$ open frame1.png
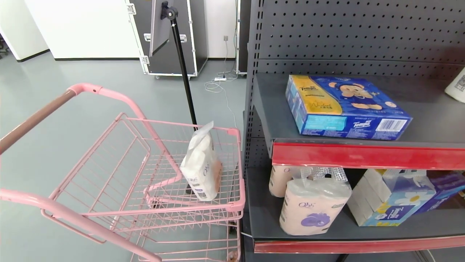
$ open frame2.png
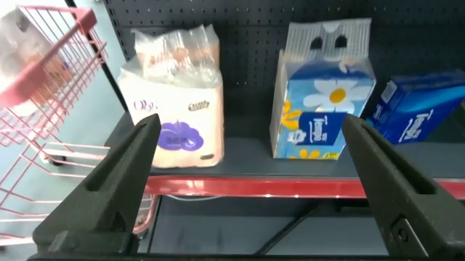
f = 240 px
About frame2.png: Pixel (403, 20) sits 20 inches from the camera.
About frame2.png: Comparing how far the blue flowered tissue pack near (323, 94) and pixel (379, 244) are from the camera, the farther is pixel (379, 244).
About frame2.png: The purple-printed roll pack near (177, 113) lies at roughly 15 inches from the camera.
